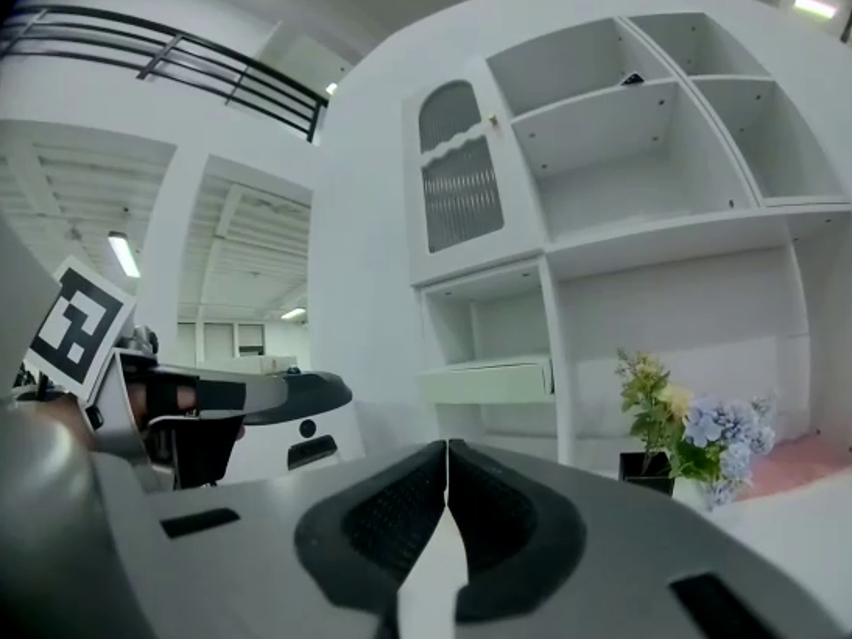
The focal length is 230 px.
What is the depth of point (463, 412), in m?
0.581
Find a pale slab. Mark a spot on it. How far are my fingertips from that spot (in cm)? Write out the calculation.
Where the fingertips would meet: at (436, 435), depth ≈ 10.7 cm
Pale slab: at (491, 379), depth ≈ 36.4 cm
Forward = object depth − fingertip depth = 36.4 − 10.7 = 25.7 cm
Right of the fingertips ≈ 7.1 cm
Down from the fingertips ≈ 3.4 cm
Total distance = √(forward² + right² + down²) = √(25.7² + 7.1² + 3.4²) = 26.9 cm
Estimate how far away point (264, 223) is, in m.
1.848
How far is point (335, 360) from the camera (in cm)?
113.4
